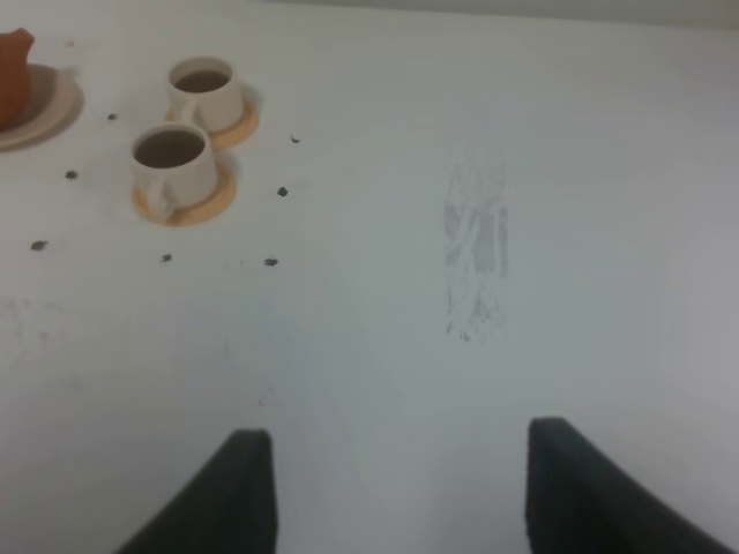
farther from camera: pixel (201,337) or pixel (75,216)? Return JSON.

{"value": "pixel (75,216)"}

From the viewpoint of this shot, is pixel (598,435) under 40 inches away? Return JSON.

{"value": true}

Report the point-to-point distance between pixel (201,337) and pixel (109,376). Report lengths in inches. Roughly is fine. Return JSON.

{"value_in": 2}

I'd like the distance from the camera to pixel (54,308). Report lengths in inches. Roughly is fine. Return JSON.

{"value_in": 17}

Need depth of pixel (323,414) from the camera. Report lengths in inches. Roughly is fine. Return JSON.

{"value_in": 15}

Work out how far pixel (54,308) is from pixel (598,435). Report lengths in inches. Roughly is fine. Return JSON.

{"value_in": 13}

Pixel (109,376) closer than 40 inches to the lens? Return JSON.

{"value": true}

